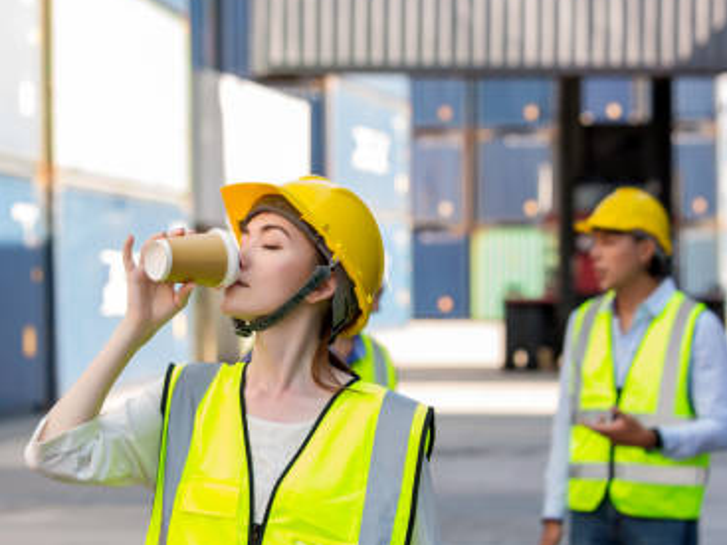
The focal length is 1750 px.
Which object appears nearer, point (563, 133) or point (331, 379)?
point (331, 379)

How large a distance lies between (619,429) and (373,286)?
2.30 metres

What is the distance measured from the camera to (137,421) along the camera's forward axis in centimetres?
312

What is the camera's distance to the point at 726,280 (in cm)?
5170

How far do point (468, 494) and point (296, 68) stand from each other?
12874mm

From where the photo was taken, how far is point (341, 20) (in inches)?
1000

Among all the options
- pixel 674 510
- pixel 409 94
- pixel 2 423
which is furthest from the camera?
pixel 409 94

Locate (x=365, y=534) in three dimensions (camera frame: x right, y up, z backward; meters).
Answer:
(0.00, -0.45, -3.00)

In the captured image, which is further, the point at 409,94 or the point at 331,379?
the point at 409,94

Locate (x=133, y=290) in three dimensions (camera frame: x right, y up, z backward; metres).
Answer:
(-0.38, -0.03, -2.89)

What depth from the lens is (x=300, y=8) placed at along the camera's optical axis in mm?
25364

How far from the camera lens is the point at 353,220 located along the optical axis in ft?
10.0

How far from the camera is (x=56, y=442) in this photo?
9.86 ft

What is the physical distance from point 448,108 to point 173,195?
25.9 meters

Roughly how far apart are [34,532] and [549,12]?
15655 millimetres

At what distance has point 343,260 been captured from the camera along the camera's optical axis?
302cm

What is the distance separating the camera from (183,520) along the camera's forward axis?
9.93ft

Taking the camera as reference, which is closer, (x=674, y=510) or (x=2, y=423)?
(x=674, y=510)

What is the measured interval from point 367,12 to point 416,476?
22.7 meters

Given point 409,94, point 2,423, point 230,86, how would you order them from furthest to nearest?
point 409,94 > point 230,86 > point 2,423

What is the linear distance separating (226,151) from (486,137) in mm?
28877

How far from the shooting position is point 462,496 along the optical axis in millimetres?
13705

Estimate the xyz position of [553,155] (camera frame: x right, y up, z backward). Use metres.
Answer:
(5.58, 3.43, -51.84)
